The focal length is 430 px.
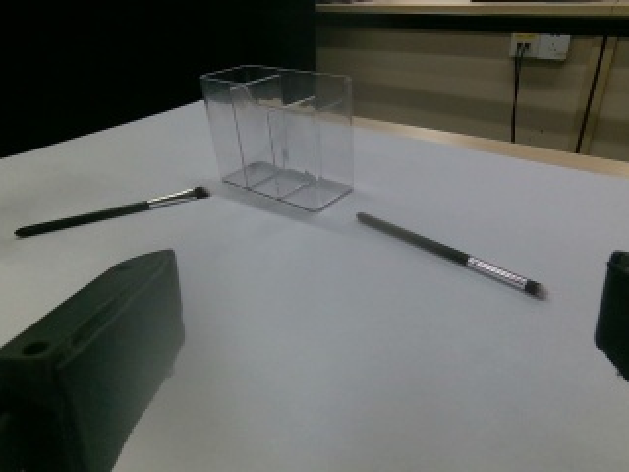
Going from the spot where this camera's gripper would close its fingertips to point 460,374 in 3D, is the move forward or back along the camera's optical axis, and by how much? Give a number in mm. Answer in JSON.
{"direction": "forward", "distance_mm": 96}

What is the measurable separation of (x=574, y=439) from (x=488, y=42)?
1.443 m

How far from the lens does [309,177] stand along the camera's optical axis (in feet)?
1.140

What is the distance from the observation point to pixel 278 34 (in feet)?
4.135

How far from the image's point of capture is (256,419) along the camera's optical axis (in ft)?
0.652

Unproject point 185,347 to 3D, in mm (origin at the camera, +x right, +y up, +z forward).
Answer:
(-71, -62, 243)

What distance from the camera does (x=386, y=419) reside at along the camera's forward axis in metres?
0.191

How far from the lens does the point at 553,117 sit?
4.378 feet

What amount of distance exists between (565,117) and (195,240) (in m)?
1.385

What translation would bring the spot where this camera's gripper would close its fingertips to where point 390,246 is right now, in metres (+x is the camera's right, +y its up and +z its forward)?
(0.038, -0.002, 0.200)

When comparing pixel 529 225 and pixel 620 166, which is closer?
pixel 529 225

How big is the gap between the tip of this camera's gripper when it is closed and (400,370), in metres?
0.123

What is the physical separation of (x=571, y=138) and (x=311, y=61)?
2.916ft

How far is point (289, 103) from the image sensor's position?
1.281 ft

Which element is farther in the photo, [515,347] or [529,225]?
[529,225]

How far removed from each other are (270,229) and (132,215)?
0.428ft

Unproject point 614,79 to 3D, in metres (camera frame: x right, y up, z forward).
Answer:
(0.894, 0.467, 1.195)

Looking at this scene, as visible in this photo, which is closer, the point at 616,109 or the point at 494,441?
the point at 494,441

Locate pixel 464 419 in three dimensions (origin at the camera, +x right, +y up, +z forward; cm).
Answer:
(6.8, -8.2, 18.6)

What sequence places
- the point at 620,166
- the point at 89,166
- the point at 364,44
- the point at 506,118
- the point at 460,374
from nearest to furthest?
the point at 460,374 < the point at 620,166 < the point at 89,166 < the point at 506,118 < the point at 364,44

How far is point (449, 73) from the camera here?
1.460m

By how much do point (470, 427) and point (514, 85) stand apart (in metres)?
1.427

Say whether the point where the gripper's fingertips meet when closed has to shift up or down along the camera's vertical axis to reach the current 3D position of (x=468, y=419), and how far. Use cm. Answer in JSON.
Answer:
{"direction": "down", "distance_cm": 7.6}

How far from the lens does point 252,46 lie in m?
1.207

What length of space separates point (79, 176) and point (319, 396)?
1.292ft

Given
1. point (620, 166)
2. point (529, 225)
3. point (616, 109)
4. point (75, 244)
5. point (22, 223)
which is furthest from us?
point (616, 109)

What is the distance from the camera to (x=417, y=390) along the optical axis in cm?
20.2
